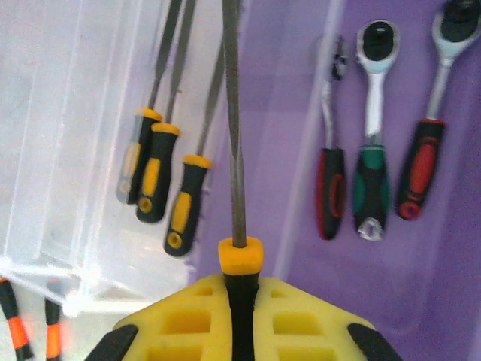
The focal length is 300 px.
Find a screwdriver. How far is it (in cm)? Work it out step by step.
Location: (136, 158)
Opposite edges: (123, 202), (177, 21)
Apparent size = √((177 − 123)² + (202 − 21)²) = 189 px
Real size ≈ 12.0 cm
Distance from the camera = focal length × real size / apparent size = 300 × 12.0 / 189 = 19.0 cm
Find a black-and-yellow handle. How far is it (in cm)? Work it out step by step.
Location: (158, 173)
Opposite edges: (148, 223), (166, 123)
Apparent size = √((166 − 148)² + (223 − 123)²) = 102 px
Real size ≈ 6.1 cm
Distance from the camera = focal length × real size / apparent size = 300 × 6.1 / 102 = 17.9 cm
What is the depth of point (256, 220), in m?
0.24
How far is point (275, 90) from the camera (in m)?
0.24
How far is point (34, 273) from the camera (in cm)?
16.6
